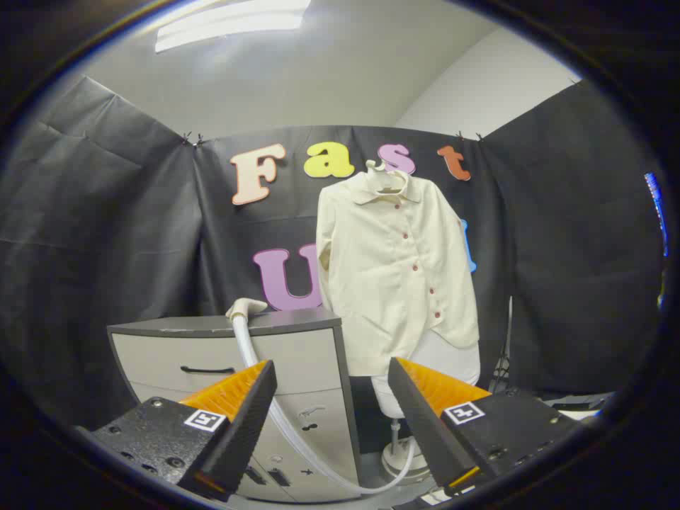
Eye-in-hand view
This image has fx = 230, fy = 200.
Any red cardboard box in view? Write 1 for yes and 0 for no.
0
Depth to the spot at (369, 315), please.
The spot at (369, 315) lies at roughly 49.9 centimetres from the camera.
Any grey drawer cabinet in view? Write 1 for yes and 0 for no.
1
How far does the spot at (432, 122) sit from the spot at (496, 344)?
The actual distance between the spot at (496, 344) and the spot at (432, 122) is close to 206.6 centimetres.
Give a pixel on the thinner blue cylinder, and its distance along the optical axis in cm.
The camera can't see the thinner blue cylinder from here.
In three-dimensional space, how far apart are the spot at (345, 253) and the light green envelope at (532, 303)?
This photo doesn't show any light green envelope.
